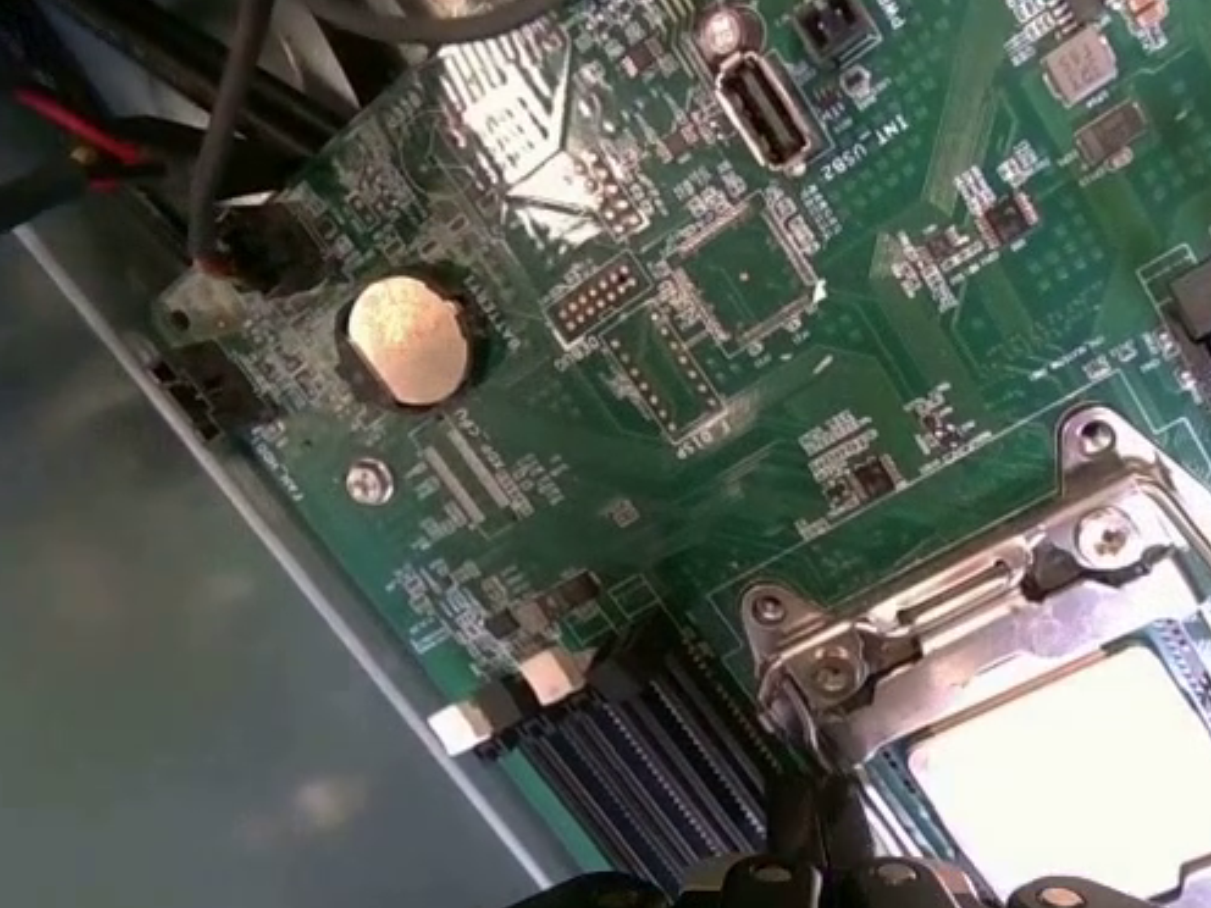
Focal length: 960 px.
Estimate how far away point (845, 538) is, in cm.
15.0
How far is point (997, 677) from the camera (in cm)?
14.5
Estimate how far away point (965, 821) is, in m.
0.153
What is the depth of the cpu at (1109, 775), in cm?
15.0
